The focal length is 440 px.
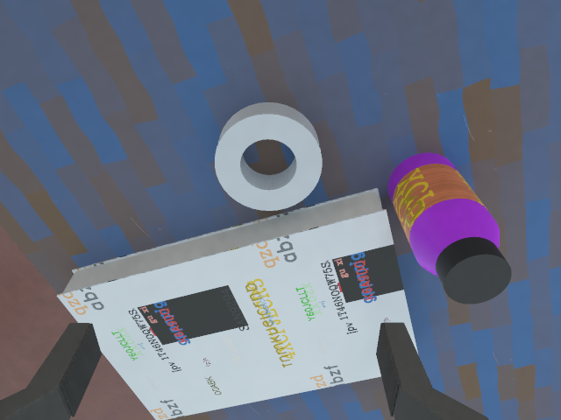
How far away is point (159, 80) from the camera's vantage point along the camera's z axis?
0.241m

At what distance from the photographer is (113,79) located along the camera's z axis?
241 mm

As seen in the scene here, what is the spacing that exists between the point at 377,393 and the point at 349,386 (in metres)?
0.028

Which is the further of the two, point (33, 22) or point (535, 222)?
point (535, 222)

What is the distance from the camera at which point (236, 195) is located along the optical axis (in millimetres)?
259

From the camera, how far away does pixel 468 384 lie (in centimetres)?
38.5

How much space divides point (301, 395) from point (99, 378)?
151.4cm

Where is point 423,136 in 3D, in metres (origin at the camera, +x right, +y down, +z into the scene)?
(0.085, -0.044, 0.260)

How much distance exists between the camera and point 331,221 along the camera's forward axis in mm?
266

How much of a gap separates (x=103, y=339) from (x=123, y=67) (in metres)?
0.190

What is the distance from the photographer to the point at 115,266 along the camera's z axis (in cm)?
30.1

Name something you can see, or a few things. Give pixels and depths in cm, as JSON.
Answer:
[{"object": "bottle", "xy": [449, 228], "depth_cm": 20.9}, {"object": "book", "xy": [248, 308], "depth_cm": 29.8}]

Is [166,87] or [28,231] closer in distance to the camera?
[166,87]

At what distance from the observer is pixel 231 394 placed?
34.8 centimetres

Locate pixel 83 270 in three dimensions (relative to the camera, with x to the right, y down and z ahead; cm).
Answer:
(-13.8, 4.3, 30.9)

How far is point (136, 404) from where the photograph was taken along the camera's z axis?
5.710 ft

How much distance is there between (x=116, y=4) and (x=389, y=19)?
139 mm

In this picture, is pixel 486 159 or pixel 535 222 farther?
pixel 535 222
